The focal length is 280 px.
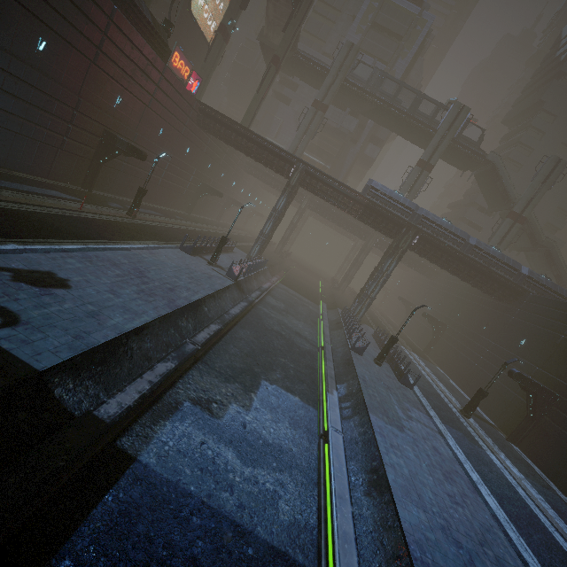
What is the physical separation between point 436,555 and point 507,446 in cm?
1762

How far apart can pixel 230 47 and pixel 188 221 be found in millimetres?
54421

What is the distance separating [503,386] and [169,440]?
29119 mm

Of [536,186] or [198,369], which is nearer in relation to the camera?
[198,369]

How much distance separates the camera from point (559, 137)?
1909 inches

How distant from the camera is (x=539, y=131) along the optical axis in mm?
49156

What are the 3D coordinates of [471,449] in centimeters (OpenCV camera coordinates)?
(1067, 941, 1606)

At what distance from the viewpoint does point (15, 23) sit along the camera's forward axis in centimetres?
1424

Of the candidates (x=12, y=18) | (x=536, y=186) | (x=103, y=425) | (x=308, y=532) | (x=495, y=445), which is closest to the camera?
(x=103, y=425)

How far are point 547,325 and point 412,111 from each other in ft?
104

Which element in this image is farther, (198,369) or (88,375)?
(198,369)

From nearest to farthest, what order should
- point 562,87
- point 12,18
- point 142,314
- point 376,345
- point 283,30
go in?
point 142,314 → point 12,18 → point 376,345 → point 283,30 → point 562,87

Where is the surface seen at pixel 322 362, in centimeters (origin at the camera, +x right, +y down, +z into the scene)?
(251, 517, 1847)

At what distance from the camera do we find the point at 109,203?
22.8 meters

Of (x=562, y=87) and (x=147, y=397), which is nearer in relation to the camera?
(x=147, y=397)

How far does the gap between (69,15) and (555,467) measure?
40.4m

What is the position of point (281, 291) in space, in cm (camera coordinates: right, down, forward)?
(-25, 95, 3194)

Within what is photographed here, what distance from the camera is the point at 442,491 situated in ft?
35.0

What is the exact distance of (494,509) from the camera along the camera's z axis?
1145 centimetres

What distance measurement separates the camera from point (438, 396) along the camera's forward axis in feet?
74.1

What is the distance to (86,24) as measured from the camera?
55.3 feet

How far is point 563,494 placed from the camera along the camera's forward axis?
17.4m

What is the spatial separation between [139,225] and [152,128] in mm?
11140
